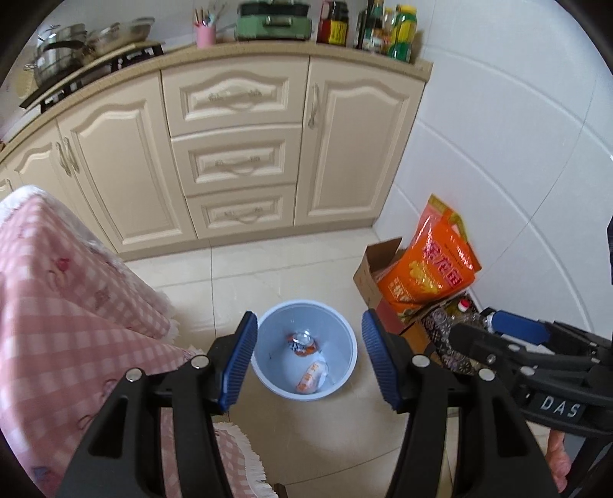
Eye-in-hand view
Let me know the depth of the surface at <199, 86>. [centimetres]

46.1 centimetres

Let me know the depth of the can at <302, 343>. [centimetres]

69.3 centimetres

Let me know the depth of the bin at <346, 341>. [centimetres]

55.6 centimetres

